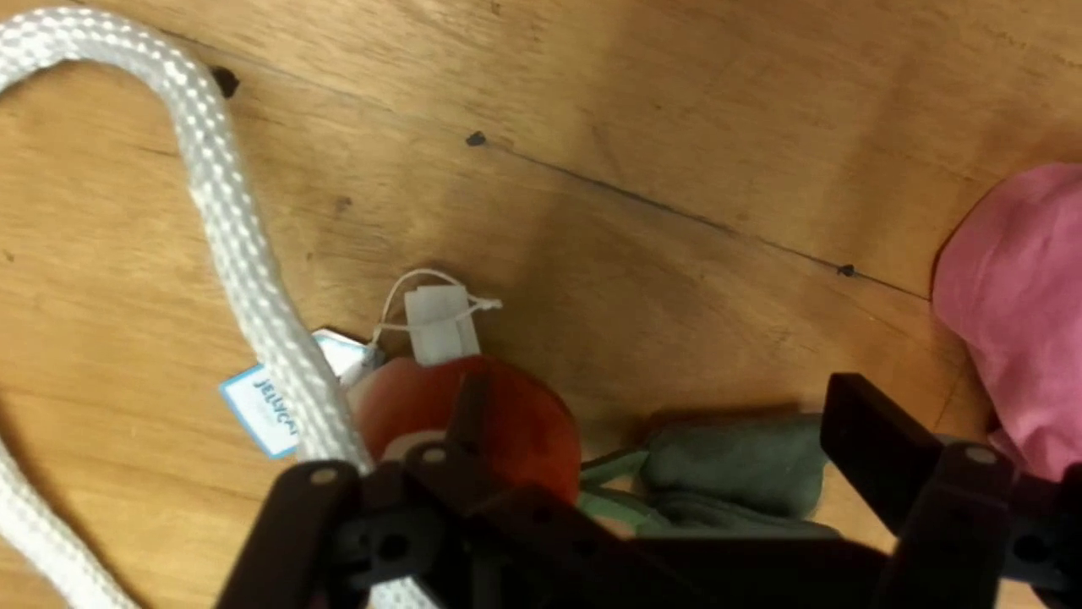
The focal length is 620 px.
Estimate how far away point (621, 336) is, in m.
0.23
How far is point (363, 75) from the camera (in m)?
0.19
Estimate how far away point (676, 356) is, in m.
0.23
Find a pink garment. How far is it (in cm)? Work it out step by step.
Location: (1008, 271)
Edge pixels: (1007, 180), (1007, 437)
Size in the image = 437 - 180 = 257 px
Real size ≈ 9.6 cm
Distance from the camera = focal length * real size / size in the image = 620 * 9.6 / 257 = 23.2 cm
